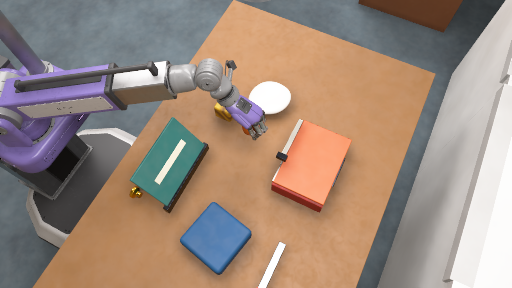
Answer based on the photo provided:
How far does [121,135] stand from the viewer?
188.5 centimetres

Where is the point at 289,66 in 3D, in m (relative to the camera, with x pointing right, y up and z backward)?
(0.119, 0.275, -1.411)

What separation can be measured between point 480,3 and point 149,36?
6.868ft

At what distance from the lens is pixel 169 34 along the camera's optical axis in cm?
245.7

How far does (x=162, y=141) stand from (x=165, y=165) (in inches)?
2.74

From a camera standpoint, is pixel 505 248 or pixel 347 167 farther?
pixel 347 167

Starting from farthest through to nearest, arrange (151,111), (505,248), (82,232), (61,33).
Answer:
(61,33) > (151,111) > (82,232) > (505,248)

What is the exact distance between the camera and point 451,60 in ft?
7.675

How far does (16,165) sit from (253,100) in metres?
0.756

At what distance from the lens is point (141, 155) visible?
1.271 meters

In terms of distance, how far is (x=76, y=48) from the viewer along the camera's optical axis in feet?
7.945

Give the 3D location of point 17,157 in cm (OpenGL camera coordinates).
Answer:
(-72.1, -4.1, -120.3)

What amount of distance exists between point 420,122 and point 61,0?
2.350 meters

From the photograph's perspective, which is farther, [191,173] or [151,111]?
[151,111]

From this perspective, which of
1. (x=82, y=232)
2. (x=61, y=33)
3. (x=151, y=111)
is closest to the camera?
(x=82, y=232)

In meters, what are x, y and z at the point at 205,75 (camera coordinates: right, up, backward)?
(-0.125, 0.170, -0.989)

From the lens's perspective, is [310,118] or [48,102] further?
[310,118]

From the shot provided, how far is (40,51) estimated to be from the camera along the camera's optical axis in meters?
2.416

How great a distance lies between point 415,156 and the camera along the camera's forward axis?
6.820 feet

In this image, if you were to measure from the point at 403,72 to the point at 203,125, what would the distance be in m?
0.719

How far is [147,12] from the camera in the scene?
2538 mm

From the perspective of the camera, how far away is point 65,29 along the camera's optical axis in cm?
248.8

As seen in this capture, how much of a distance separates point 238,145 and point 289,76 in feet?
1.041
